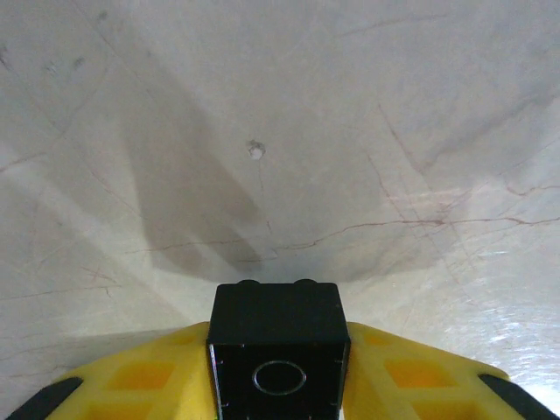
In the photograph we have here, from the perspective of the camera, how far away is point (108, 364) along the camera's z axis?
6.8cm

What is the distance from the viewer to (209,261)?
0.102m

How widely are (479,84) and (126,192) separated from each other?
9.1cm

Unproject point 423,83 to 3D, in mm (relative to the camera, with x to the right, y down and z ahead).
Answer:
(34, -29, 78)

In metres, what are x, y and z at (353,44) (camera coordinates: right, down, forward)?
(0.017, -0.037, 0.075)

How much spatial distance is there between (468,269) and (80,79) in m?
0.117

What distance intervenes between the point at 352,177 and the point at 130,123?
57mm

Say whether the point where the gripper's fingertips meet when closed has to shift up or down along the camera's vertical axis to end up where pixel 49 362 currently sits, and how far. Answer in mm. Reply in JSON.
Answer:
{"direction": "down", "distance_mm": 20}

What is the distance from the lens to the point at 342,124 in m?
0.083

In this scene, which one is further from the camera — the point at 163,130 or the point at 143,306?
the point at 143,306

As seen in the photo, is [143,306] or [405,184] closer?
[405,184]

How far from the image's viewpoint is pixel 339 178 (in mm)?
90

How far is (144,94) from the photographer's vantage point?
0.264 ft

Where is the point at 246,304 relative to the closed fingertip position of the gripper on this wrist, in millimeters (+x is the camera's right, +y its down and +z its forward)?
(-8, -13, -10)

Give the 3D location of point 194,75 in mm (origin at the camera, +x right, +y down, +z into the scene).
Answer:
(-18, -31, 78)

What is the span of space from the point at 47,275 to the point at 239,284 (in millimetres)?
63

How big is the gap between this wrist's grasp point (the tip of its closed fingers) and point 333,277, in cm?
2.6

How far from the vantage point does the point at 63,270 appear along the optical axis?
10.4 cm

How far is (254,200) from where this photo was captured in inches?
3.65

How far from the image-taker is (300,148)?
86mm

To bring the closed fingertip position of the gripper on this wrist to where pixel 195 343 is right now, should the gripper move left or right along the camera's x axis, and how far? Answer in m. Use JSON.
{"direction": "left", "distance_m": 0.018}

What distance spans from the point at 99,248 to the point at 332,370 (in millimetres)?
73

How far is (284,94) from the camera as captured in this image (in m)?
0.080

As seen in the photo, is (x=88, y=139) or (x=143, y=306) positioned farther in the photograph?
(x=143, y=306)
